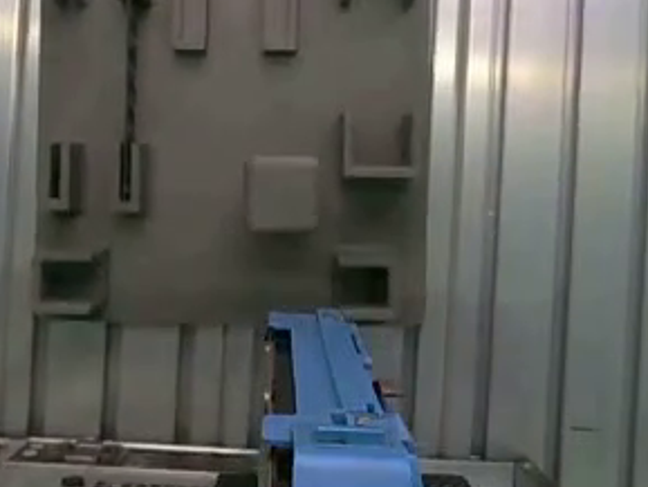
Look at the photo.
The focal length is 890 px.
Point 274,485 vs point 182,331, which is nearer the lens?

Point 274,485.

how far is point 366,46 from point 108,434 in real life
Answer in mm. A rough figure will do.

They're about 250 millimeters apart.

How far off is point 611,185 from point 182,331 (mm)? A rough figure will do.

Around 244 millimeters, point to point.

